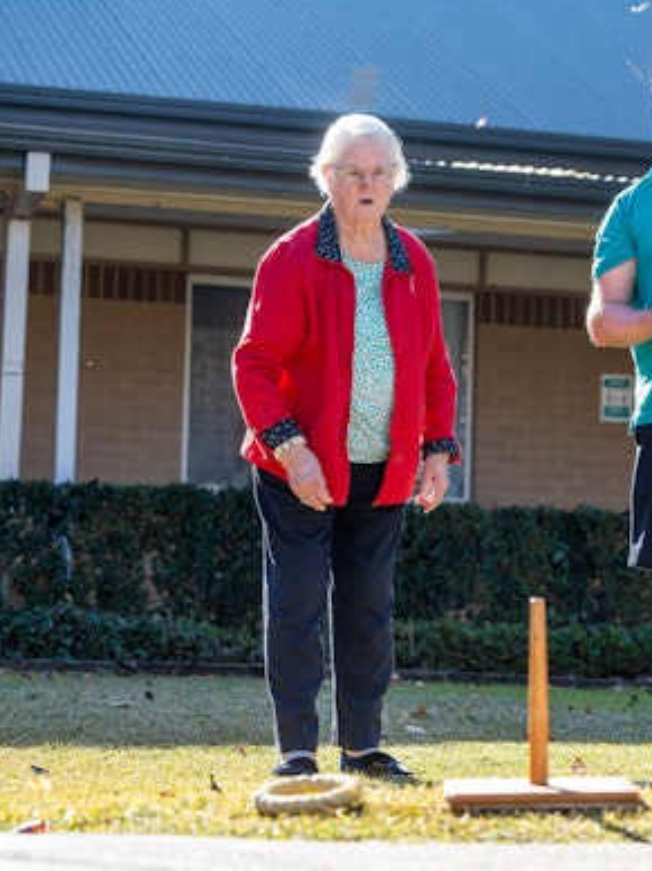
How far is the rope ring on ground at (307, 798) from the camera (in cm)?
491.8
